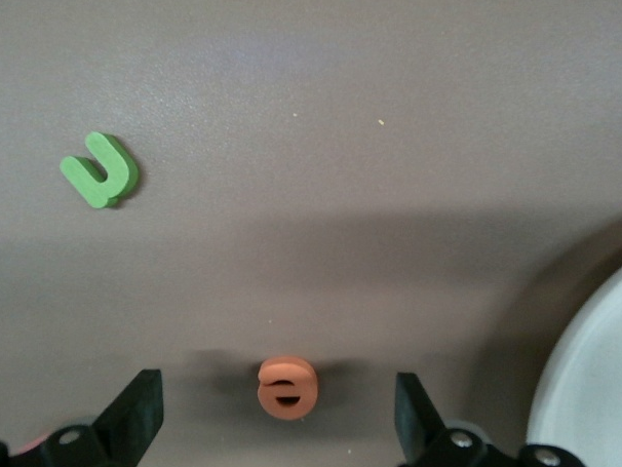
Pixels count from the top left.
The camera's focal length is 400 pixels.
Please report the distance between the lens and the surface at (x=248, y=225). I need it in cm. Use a full sentence. Measured from the camera, the surface at (x=248, y=225) is 16.3 centimeters away.
depth of the surface at (x=469, y=76)
I need it in cm. Use a full sentence. Seen from the camera, the surface at (x=469, y=76) lies at a depth of 15.2 centimeters.
How far away does the surface at (x=540, y=465) sit from the point where this was shot? I need it in cm. Use a full sentence. The surface at (x=540, y=465) has a depth from the camera of 9.3 centimeters.
From the camera, how far is the surface at (x=469, y=9)? I need it in cm. Use a full sentence. In camera coordinates, the surface at (x=469, y=9) has a depth of 14.9 centimeters.
Range to the surface at (x=59, y=178)? I need it in cm. Use a full sentence. The depth at the surface at (x=59, y=178) is 16.4 centimeters.
Let me check the distance from the surface at (x=248, y=225) to the surface at (x=540, y=465). I need it in cm. Use a full sentence. Taking depth into account, the surface at (x=248, y=225) and the surface at (x=540, y=465) are 12.1 centimeters apart.
For this image, determine the depth of the surface at (x=281, y=223). I need it in cm. Use a full sentence. Measured from the camera, the surface at (x=281, y=223) is 16.3 centimeters away.
